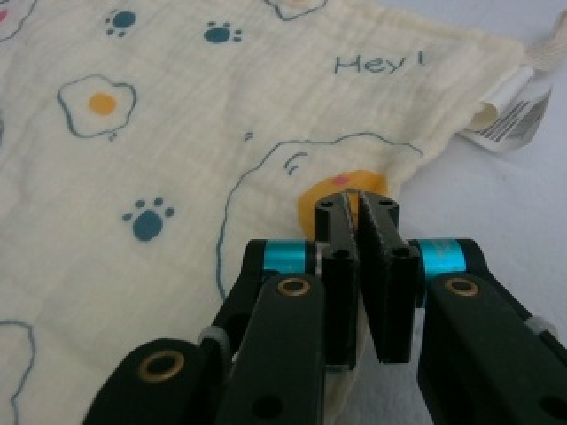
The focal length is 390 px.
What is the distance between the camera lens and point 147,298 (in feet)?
0.352

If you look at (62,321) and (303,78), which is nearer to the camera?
(62,321)

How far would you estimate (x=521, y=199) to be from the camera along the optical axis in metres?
0.114

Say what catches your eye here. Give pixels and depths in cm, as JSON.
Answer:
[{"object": "white care label", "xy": [509, 110], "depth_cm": 12.5}]

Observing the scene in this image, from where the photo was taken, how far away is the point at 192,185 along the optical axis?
5.25 inches

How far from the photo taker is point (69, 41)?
0.574 feet

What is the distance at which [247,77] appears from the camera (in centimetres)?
15.1

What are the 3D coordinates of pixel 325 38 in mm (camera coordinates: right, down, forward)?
(17, -72, 157)

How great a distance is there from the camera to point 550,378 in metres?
0.045

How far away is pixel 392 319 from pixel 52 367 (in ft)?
0.311

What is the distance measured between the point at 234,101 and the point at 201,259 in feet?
0.201

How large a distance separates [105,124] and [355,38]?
10.3 centimetres

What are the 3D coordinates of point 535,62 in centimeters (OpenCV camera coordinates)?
(9.5, -5.6, 13.7)

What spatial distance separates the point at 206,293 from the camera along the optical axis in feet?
0.335

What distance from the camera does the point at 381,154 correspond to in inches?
4.32

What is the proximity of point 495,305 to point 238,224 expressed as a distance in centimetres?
7.1

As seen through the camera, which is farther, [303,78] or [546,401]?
[303,78]

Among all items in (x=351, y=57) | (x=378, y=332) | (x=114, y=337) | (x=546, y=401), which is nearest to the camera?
(x=546, y=401)
